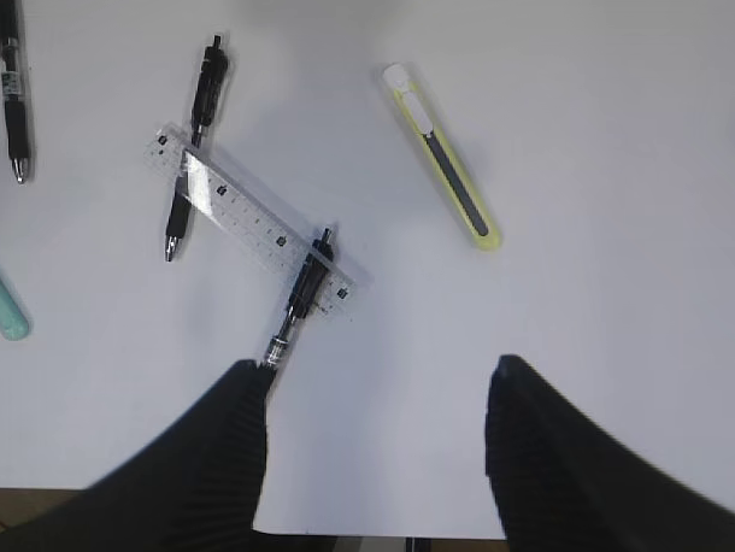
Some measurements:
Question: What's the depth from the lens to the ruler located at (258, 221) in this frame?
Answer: Around 36.7 centimetres.

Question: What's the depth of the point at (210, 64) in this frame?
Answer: Around 37.1 centimetres.

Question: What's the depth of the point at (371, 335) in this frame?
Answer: Around 37.0 centimetres.

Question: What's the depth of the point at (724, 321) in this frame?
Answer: Around 34.6 centimetres.

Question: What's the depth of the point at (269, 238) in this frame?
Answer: Around 36.6 centimetres.

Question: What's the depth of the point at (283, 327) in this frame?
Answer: Around 36.6 centimetres.

